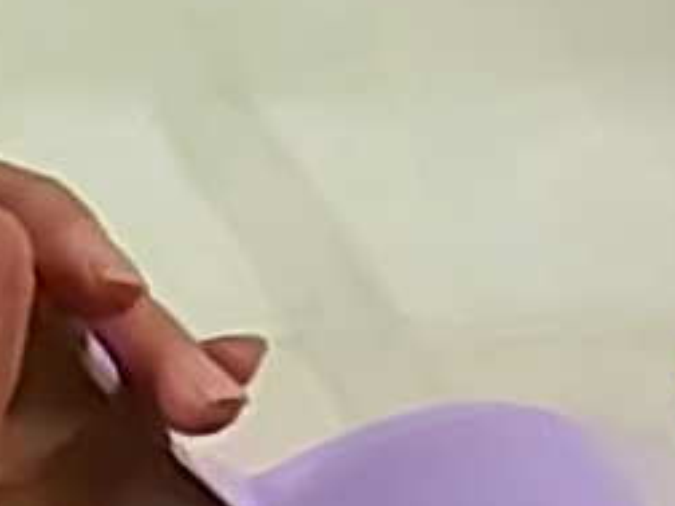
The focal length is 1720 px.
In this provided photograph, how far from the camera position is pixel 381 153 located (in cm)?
77.1

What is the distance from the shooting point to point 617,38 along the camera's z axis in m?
0.81

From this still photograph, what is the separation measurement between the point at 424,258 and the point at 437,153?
61 millimetres

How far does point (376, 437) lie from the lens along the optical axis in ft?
1.18

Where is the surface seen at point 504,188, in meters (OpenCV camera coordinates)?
(0.073, -0.028, 0.750)

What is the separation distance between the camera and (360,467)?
14.03 inches

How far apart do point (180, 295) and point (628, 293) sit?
186 mm

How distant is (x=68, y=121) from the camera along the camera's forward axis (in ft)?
2.52

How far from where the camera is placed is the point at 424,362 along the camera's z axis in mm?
702

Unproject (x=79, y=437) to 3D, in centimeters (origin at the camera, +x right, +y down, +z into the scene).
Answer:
(-3.9, 2.7, 25.9)

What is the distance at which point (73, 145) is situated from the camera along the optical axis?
0.76 meters

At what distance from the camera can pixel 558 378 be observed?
0.68 m

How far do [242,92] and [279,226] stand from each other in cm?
7.2

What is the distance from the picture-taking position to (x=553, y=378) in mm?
685

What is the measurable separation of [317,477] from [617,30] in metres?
0.50

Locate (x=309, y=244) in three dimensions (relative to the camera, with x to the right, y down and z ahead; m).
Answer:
(-0.012, -0.004, 0.736)
